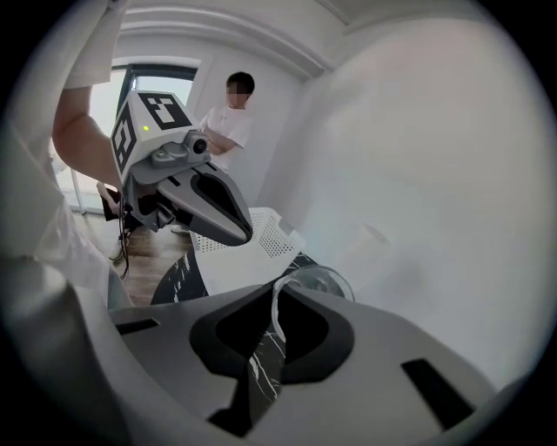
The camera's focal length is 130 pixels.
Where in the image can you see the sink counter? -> This image doesn't seem to have a sink counter in it.
Point to the basket. -> column 251, row 248
